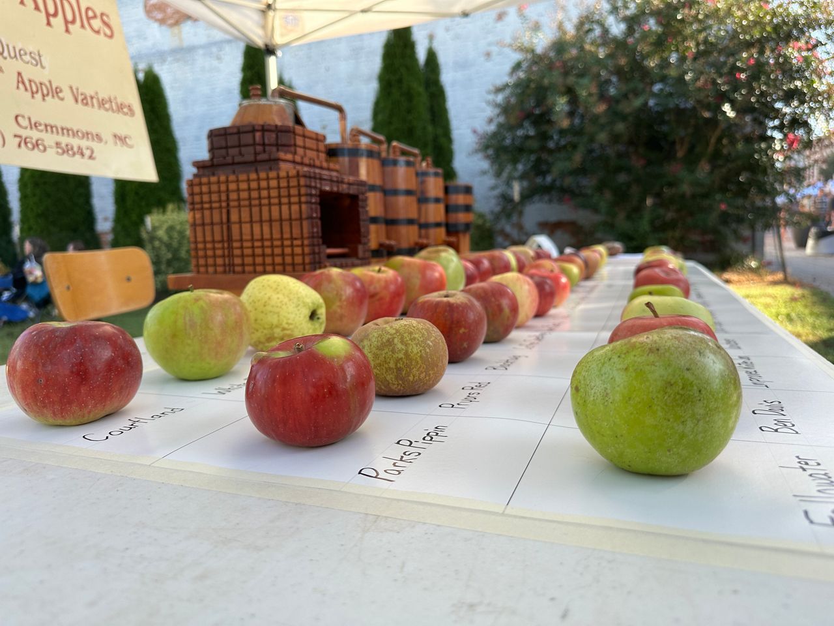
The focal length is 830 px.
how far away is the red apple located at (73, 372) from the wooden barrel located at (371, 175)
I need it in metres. 0.68 m
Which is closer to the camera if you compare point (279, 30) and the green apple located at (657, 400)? the green apple located at (657, 400)
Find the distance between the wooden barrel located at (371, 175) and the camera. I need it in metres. 1.16 m
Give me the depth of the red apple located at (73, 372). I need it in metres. 0.54 m
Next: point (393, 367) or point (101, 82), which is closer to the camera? point (393, 367)
